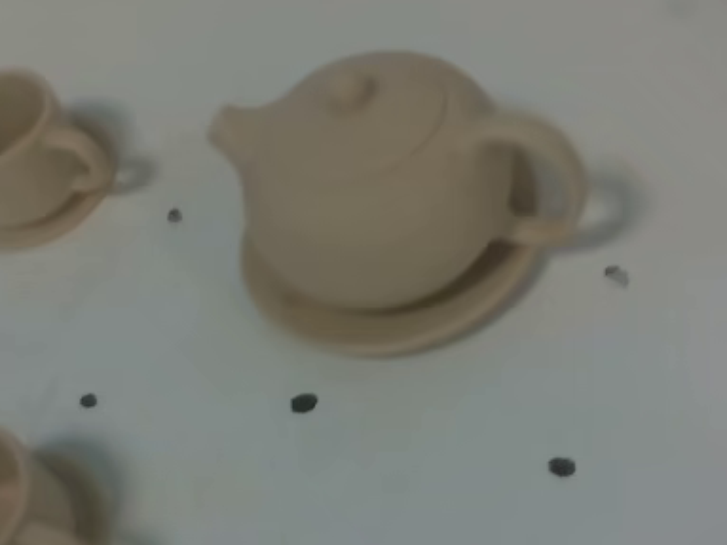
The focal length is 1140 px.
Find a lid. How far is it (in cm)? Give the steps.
Location: (365, 109)
Edges: (266, 116), (441, 116)
Apparent size = 441 - 266 = 175 px
Physical size ≈ 5.7 cm
Depth = focal length × physical size / apparent size = 1140 × 5.7 / 175 = 37.1 cm
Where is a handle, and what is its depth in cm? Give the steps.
Location: (74, 141)
Edges: (63, 128), (100, 188)
Apparent size = √((100 - 63)² + (188 - 128)²) = 70 px
Physical size ≈ 2.9 cm
Depth = focal length × physical size / apparent size = 1140 × 2.9 / 70 = 47.2 cm
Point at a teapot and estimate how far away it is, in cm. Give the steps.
Location: (374, 171)
Edges: (247, 234), (531, 117)
Apparent size = √((531 - 247)² + (234 - 117)²) = 307 px
Physical size ≈ 9.7 cm
Depth = focal length × physical size / apparent size = 1140 × 9.7 / 307 = 36.0 cm
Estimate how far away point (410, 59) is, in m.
0.369
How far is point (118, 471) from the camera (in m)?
0.395
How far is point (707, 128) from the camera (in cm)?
39.7
